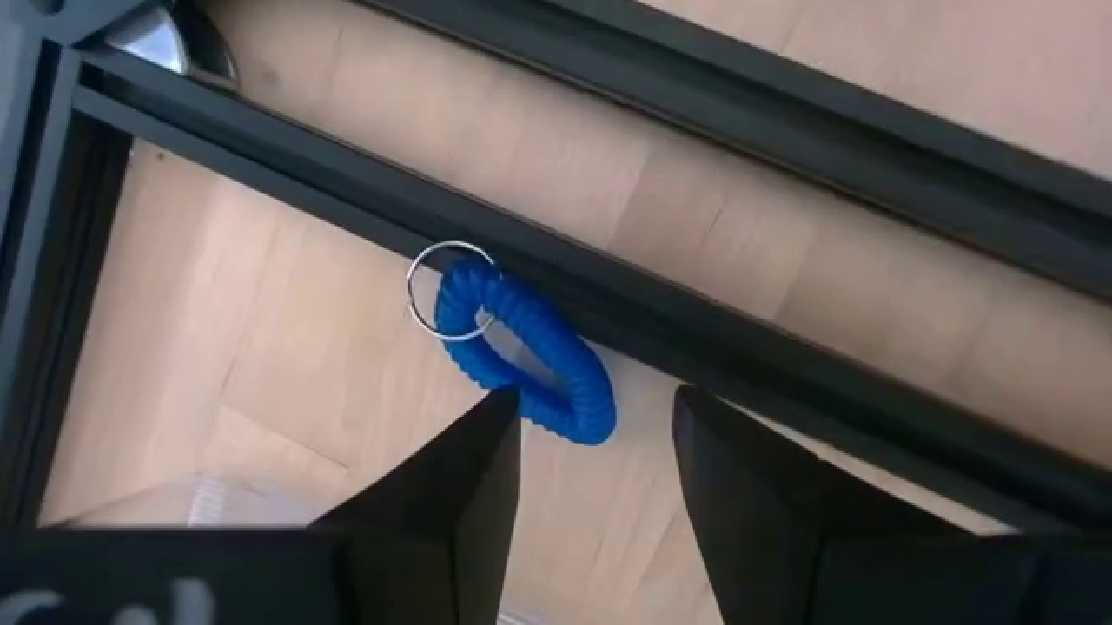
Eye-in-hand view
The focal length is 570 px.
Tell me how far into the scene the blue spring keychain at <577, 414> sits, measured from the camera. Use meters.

0.144 meters

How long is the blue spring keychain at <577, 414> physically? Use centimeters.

7.1 centimeters

